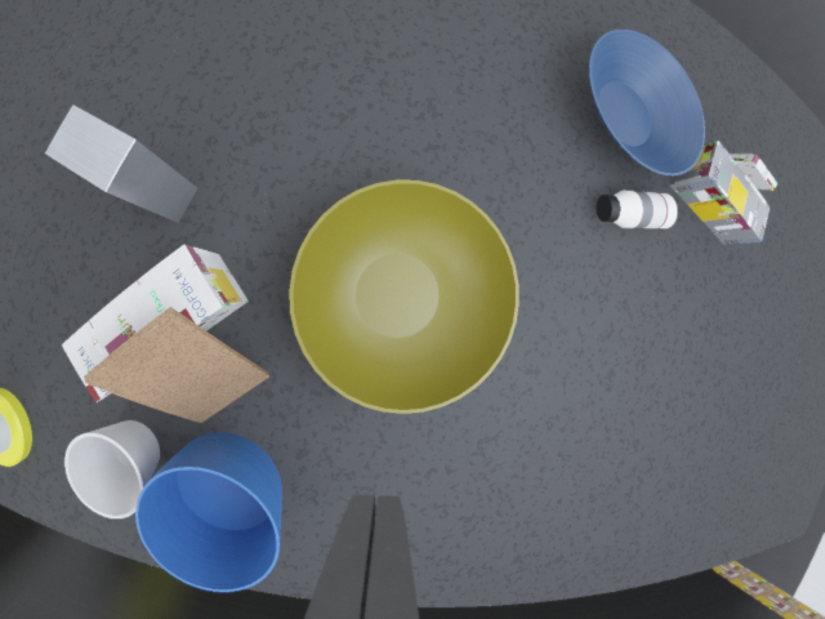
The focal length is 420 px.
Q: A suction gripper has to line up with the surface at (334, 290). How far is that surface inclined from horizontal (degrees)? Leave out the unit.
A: 38
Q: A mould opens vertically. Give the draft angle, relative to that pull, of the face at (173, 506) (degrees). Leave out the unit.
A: 4
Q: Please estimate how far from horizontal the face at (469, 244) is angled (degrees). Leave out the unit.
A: 54
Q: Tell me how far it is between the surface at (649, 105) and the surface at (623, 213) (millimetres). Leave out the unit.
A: 178
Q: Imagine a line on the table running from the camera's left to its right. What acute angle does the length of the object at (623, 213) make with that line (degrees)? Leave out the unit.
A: 4
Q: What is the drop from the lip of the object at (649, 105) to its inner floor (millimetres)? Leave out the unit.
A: 54
